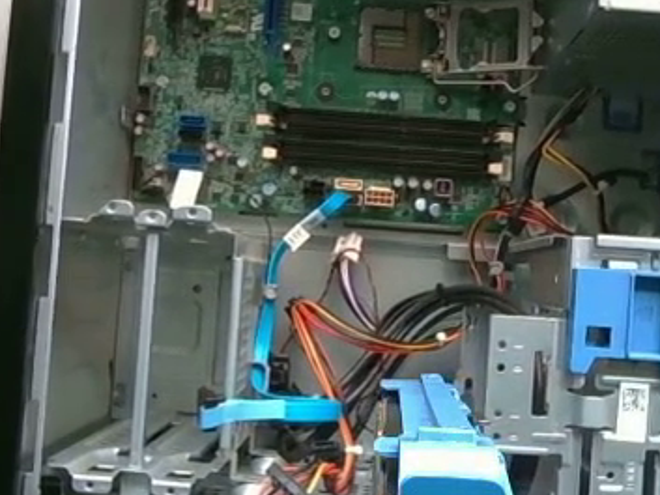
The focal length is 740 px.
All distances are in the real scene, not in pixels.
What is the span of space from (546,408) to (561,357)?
0.076ft

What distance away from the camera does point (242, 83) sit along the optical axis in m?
0.478

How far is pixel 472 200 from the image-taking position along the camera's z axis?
46.5 cm

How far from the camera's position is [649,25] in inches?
13.39

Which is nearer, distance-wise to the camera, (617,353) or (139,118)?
(617,353)

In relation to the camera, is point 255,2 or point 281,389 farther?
point 255,2

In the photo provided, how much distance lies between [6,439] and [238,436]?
0.366 feet

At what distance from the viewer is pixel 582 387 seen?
31.7cm

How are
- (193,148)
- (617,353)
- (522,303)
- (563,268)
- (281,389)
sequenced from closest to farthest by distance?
(617,353)
(563,268)
(522,303)
(281,389)
(193,148)

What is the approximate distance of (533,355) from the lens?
31.8 centimetres

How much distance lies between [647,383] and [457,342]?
6.83 inches

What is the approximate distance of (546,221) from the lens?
16.53 inches

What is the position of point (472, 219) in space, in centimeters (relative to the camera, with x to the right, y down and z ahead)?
(9.1, -1.8, 46.5)

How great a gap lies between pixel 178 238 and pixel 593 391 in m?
0.201

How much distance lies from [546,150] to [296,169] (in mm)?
154

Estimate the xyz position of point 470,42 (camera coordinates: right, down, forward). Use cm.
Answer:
(8.9, -13.1, 46.4)

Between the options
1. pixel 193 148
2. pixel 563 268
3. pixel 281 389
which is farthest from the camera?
pixel 193 148

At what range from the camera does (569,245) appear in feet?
1.055

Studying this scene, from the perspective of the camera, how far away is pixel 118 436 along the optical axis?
40.5cm

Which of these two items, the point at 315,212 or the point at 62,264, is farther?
the point at 315,212

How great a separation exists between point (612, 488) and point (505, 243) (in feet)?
0.565

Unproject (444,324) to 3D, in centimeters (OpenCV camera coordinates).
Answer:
(6.7, 4.5, 43.1)

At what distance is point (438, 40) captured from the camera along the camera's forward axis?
0.469 metres
